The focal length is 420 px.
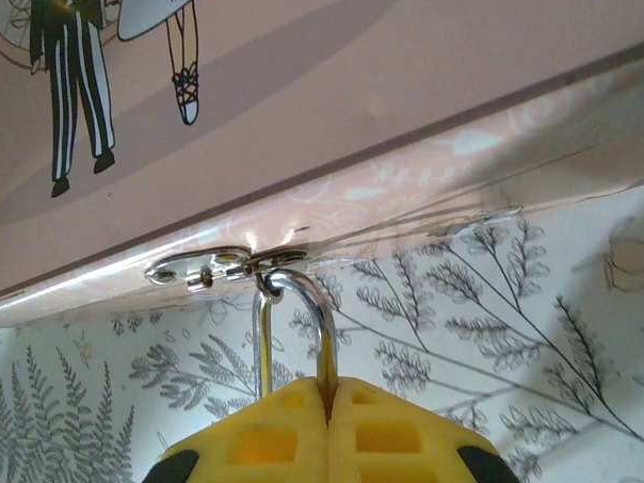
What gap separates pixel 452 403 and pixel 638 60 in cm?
10.8

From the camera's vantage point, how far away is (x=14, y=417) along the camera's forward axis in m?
0.241

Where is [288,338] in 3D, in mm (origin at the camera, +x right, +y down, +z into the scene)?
(-13, 36, 155)

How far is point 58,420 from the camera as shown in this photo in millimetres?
220

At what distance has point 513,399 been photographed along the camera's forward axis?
0.117m

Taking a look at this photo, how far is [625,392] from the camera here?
10.5 centimetres

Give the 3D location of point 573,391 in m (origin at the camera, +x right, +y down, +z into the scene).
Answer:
(0.067, 0.040, 0.110)

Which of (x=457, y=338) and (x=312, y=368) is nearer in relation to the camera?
(x=457, y=338)

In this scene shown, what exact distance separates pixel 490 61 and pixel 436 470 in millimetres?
54

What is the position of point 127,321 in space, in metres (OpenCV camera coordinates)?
(-0.094, 0.039, 0.200)

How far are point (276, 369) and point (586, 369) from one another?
100 millimetres

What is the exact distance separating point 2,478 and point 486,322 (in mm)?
287

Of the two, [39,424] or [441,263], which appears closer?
[441,263]

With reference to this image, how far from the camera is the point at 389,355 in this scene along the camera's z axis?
136mm

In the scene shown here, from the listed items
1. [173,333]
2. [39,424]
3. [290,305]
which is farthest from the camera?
[39,424]

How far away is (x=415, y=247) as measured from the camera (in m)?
0.134

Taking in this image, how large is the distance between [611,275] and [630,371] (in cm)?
2.5

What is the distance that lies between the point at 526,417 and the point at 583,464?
17mm

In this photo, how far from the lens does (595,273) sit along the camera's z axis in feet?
0.362

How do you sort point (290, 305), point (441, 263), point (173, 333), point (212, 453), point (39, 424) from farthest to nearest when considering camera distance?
1. point (39, 424)
2. point (173, 333)
3. point (290, 305)
4. point (441, 263)
5. point (212, 453)

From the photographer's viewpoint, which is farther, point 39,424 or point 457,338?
point 39,424

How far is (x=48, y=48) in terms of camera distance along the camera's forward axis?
0.093 m

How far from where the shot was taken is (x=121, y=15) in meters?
0.080
